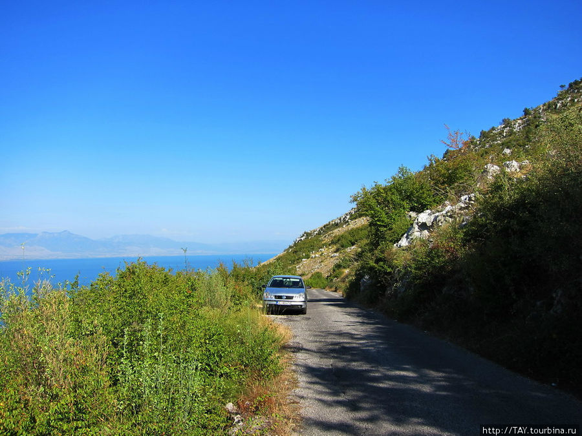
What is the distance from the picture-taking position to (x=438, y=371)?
669 centimetres

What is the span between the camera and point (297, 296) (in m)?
15.6

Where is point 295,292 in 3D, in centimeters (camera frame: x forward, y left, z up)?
(1583, -21, -320)

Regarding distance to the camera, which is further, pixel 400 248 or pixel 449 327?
pixel 400 248

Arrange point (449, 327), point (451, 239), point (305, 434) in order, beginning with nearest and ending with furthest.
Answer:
1. point (305, 434)
2. point (449, 327)
3. point (451, 239)

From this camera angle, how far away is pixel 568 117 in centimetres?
866

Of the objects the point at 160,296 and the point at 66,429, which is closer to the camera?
the point at 66,429

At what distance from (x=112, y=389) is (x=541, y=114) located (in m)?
53.8

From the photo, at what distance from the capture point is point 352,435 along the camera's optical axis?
4371 mm

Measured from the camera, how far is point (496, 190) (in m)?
10.3

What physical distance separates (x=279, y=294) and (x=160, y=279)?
7109mm

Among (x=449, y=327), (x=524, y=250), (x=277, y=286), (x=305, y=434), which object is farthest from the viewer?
(x=277, y=286)

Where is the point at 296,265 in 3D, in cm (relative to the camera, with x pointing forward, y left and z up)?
(6019, -89, -776)

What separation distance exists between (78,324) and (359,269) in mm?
19327

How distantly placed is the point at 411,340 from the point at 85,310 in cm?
753

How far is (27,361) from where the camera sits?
4.48 metres

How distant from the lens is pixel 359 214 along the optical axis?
24.5 metres

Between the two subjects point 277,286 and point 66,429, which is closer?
point 66,429

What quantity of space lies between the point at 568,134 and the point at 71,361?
32.6 ft

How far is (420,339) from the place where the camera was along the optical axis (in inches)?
380

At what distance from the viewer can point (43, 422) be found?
3.47 metres

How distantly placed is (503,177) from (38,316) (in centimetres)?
1103

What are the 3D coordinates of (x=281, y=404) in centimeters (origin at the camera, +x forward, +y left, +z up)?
(528, 13, -265)
